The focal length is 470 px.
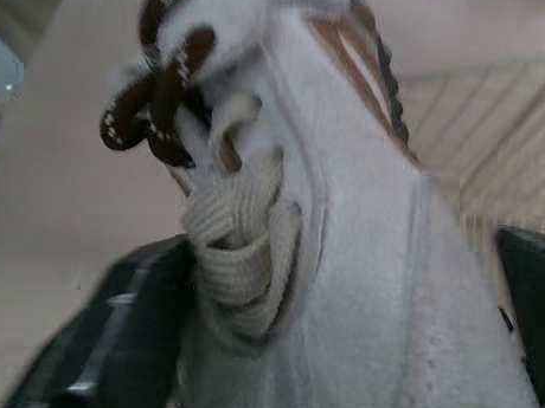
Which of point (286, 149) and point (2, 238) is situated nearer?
point (286, 149)

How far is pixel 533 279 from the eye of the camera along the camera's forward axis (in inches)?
3.11

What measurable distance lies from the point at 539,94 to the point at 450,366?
30.5 cm

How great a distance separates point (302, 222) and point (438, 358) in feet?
0.102

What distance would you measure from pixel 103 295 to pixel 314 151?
0.137 feet

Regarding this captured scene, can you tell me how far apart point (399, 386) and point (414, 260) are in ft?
0.063

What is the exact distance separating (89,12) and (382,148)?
0.314 metres

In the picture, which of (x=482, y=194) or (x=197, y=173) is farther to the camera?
(x=482, y=194)

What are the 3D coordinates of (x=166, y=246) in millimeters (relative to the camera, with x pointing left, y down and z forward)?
(20, 8, 90)

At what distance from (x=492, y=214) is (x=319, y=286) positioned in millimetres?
233

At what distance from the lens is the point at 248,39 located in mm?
93

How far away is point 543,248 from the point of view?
7.6cm

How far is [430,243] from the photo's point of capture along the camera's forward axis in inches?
2.95

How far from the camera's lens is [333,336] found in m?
0.071

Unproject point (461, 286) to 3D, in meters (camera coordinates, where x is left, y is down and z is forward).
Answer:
(-0.031, 0.013, 0.073)

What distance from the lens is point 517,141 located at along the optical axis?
0.290 m

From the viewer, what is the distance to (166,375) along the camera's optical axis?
78 millimetres

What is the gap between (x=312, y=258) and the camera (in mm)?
77

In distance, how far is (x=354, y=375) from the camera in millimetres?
67

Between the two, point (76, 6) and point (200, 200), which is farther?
point (76, 6)

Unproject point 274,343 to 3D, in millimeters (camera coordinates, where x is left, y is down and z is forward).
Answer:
(0, 24, 80)
